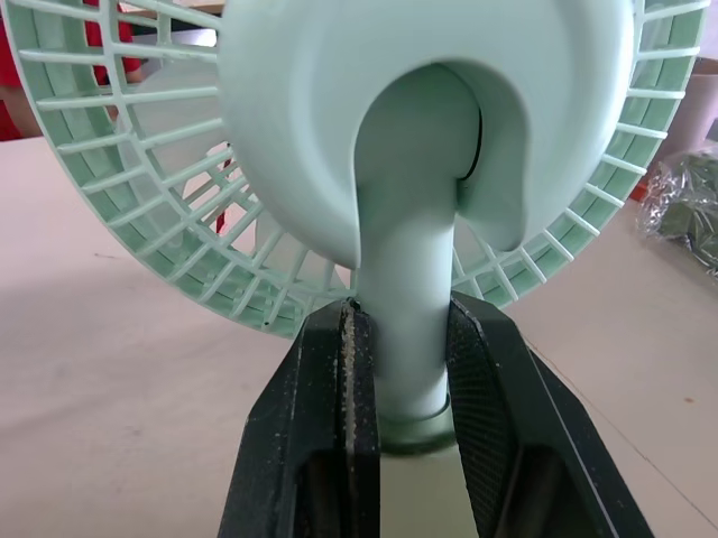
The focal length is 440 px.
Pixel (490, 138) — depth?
The depth is 6.5 centimetres.

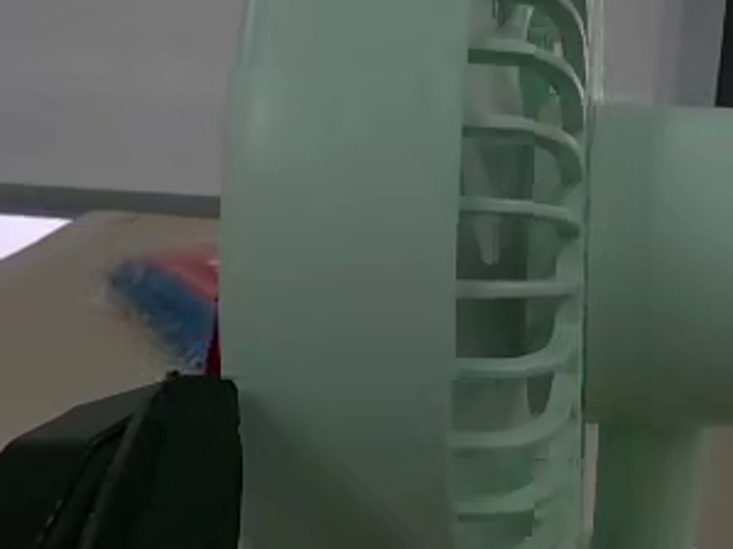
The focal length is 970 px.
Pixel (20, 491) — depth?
The depth is 7.1 centimetres.

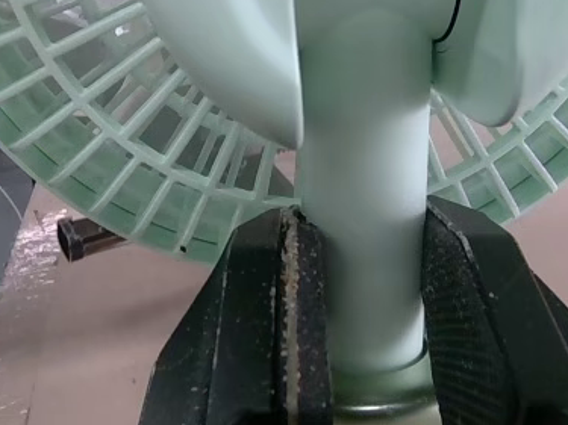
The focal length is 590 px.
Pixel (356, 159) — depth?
The depth is 7.8 centimetres.

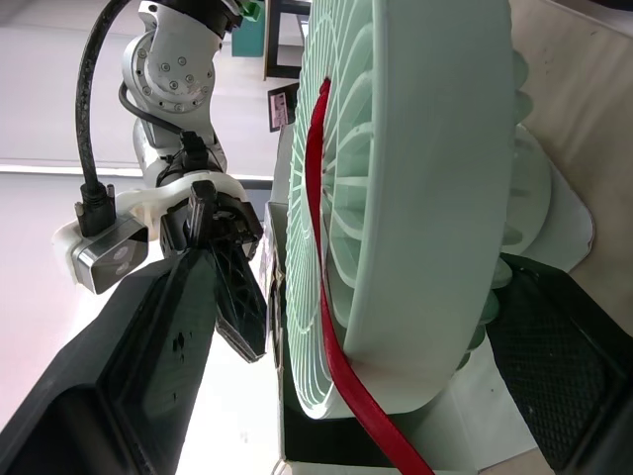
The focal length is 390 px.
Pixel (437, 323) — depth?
The depth is 6.5 centimetres.

